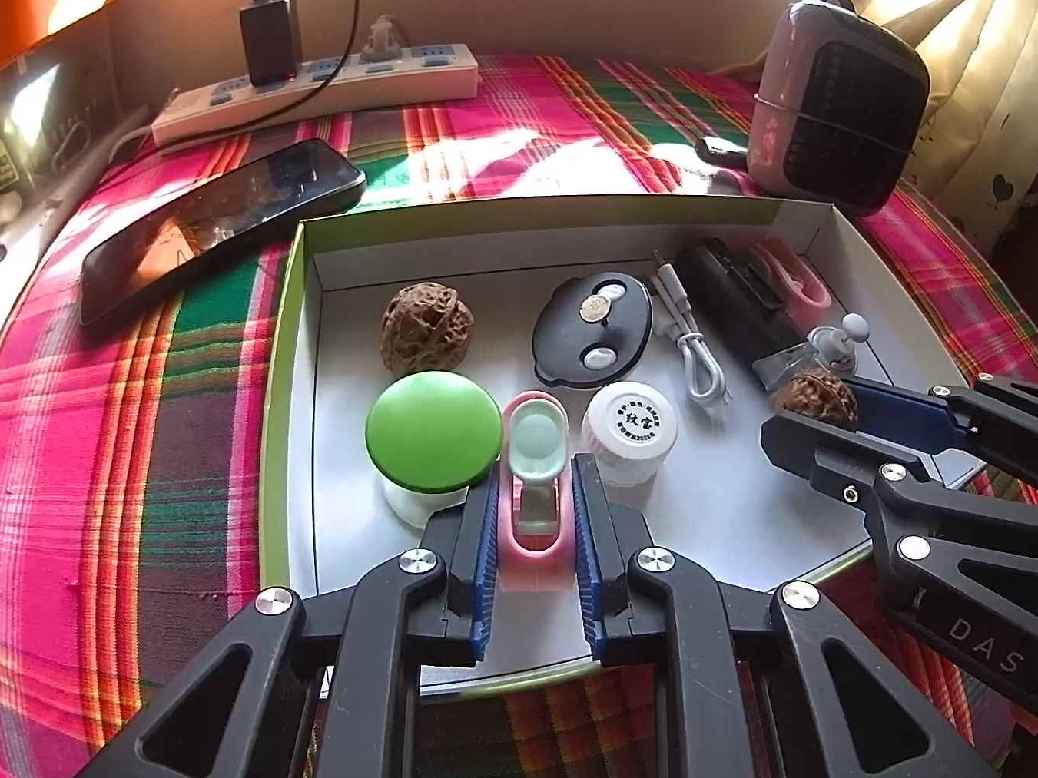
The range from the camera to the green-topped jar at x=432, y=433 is 10.7 centimetres.
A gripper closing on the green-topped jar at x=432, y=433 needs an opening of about 3.2 centimetres.
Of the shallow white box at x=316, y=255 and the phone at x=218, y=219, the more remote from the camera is the phone.
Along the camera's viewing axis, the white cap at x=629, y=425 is 12.8 centimetres out.
